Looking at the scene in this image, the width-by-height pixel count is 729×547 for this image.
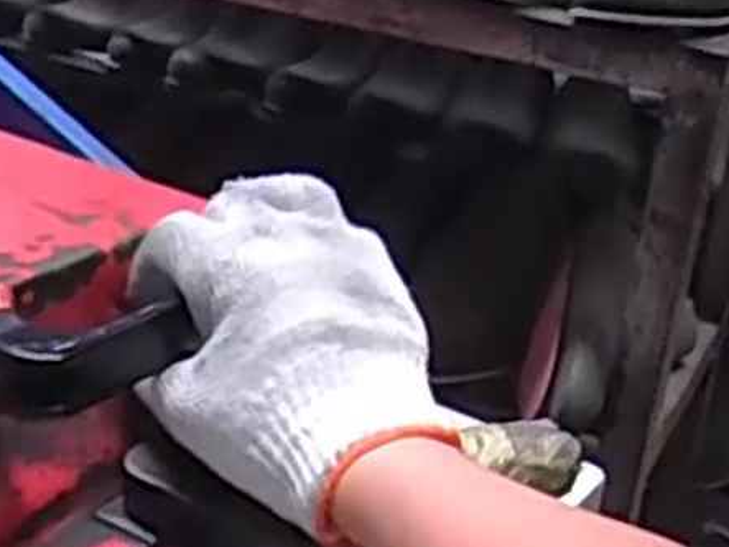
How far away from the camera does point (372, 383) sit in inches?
17.45

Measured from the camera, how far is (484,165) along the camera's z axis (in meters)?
0.98

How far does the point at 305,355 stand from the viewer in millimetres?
435

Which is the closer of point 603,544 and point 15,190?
point 603,544

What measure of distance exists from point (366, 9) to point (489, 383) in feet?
1.21

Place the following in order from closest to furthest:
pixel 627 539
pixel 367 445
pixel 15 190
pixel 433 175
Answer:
pixel 627 539, pixel 367 445, pixel 15 190, pixel 433 175

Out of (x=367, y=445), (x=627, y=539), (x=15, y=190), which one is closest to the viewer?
(x=627, y=539)

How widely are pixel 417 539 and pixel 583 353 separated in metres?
0.35

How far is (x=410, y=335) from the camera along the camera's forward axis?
0.47 m

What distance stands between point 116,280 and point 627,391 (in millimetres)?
325

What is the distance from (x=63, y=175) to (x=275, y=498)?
0.20 metres

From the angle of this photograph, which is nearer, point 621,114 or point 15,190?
point 15,190

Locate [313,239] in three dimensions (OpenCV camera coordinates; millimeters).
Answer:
(-19, -13, 472)

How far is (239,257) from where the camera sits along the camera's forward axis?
1.474 feet

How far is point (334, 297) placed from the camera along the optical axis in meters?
0.45

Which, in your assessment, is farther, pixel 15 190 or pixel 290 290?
pixel 15 190

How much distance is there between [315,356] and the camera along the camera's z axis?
43.6 cm

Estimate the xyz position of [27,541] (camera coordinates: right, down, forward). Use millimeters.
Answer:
(-122, 97, 457)

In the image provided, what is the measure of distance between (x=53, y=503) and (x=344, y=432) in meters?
0.13

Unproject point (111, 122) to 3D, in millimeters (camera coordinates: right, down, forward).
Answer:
(-191, -113, 954)

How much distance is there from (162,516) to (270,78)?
0.69 meters

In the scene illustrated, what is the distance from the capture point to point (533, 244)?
96.3 cm

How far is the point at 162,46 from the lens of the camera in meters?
1.18
